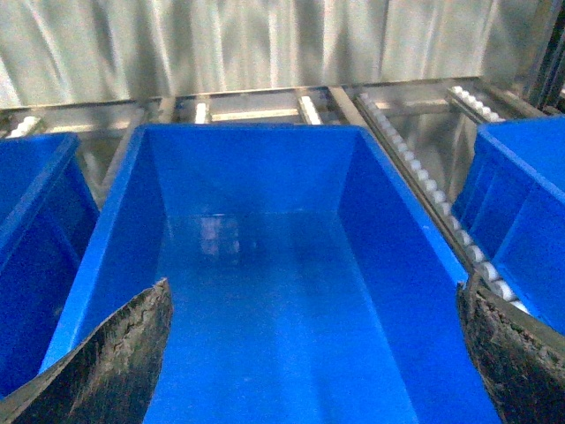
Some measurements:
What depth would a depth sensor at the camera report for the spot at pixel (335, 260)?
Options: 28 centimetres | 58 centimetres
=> 58 centimetres
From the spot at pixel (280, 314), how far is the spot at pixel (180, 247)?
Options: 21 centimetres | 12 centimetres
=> 21 centimetres
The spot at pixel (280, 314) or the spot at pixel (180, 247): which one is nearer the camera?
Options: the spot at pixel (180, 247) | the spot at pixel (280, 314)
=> the spot at pixel (280, 314)
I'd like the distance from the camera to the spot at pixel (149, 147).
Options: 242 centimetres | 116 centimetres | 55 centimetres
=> 55 centimetres
